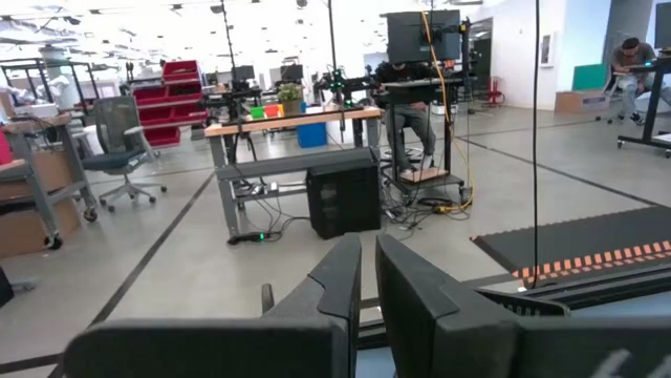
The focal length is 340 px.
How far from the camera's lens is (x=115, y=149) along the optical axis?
327.4 centimetres

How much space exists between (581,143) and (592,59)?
2.430 metres

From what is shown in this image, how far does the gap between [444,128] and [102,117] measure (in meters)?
3.106

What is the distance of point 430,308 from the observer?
0.202ft

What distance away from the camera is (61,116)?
270.9 centimetres

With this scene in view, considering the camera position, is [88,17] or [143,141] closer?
[143,141]

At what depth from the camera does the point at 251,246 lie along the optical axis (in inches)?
91.99

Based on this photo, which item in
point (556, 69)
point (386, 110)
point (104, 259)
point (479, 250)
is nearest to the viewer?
point (479, 250)

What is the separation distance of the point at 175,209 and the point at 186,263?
3.833 feet

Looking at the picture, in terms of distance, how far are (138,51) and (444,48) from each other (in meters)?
4.360

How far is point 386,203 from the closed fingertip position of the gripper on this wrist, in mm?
2726

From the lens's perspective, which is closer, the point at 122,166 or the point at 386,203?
the point at 386,203

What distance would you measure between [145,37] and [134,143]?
2.221 meters

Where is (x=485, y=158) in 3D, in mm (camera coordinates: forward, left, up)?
(3872, -1693, 395)

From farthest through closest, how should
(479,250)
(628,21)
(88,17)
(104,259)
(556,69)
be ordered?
(556,69), (628,21), (88,17), (104,259), (479,250)

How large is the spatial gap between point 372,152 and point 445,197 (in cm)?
85.3

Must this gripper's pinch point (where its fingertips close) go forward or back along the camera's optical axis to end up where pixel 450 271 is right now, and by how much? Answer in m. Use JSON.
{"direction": "forward", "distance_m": 1.766}

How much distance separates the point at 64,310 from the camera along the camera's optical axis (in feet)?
5.910

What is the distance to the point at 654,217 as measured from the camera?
86.86 inches

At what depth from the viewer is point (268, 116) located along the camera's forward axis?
2505 mm

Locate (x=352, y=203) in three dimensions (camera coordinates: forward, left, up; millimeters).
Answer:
(2305, -99, -72)

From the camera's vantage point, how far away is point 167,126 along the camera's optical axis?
473.1 cm

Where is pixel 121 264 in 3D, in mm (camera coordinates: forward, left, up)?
(2231, 1440, -474)

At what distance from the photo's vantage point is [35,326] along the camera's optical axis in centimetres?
169.6

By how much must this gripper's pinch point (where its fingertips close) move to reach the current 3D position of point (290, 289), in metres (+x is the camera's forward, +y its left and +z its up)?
(1.704, 0.262, -0.497)

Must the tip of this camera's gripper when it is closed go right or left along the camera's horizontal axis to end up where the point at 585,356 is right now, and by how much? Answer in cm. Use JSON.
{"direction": "right", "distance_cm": 1.6}

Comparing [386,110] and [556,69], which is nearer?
[386,110]
